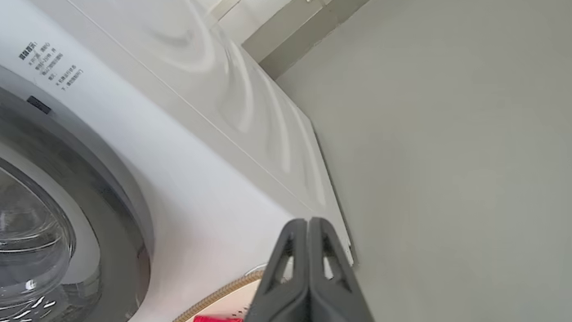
farther item, the point at (x=551, y=50) vs the point at (x=111, y=67) ... point at (x=551, y=50)
3D distance between the point at (x=111, y=67) and the point at (x=547, y=144) (inches) ... 22.0
the point at (x=464, y=306) camera depth (inches) ... 19.3
nearest to cam (the point at (x=547, y=144)|the point at (x=554, y=296)) ... point at (x=554, y=296)
the point at (x=551, y=50) to the point at (x=464, y=306) dist (inches) ... 17.7
